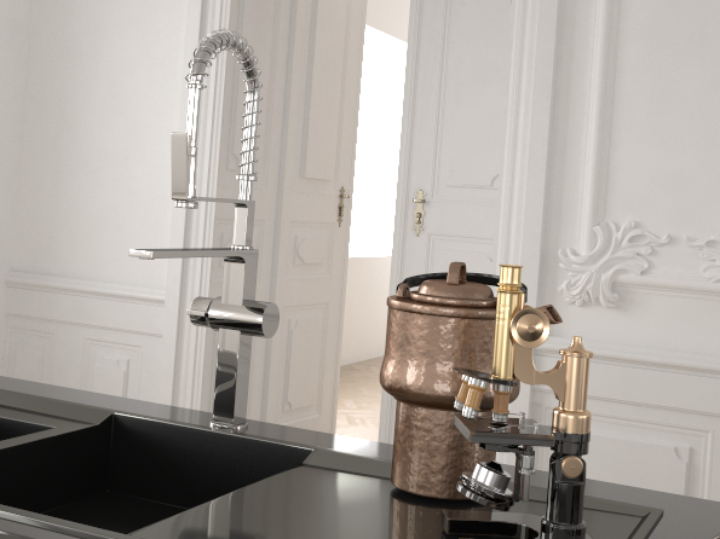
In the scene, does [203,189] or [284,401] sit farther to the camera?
[284,401]

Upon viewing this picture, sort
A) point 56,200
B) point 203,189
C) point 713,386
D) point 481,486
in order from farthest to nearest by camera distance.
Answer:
point 56,200, point 203,189, point 713,386, point 481,486

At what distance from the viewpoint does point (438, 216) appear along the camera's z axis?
15.0 feet

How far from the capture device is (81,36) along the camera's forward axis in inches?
183

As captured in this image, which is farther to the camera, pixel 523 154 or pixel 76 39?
pixel 76 39

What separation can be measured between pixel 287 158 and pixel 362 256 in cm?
348

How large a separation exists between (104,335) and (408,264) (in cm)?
134

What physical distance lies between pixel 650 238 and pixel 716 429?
0.66 meters

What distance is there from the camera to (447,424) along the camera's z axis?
4.23 feet

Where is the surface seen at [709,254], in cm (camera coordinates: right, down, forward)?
(116, -5, 357)

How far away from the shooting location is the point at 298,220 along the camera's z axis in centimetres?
505

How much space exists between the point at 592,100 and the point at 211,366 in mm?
1955

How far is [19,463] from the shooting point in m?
1.45

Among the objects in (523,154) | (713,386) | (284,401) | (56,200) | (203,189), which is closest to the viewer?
(713,386)

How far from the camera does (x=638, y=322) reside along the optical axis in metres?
3.69

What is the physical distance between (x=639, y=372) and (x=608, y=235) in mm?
480

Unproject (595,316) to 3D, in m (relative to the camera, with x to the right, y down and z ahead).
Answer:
(0.82, 0.16, 3.75)

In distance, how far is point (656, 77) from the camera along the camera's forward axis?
364 cm

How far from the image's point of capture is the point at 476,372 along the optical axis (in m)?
1.14

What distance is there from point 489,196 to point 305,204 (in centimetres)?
100

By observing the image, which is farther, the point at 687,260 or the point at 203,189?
the point at 203,189

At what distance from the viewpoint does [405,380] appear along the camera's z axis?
128 cm

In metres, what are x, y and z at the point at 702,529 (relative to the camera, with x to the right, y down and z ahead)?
(0.39, 0.30, 1.25)
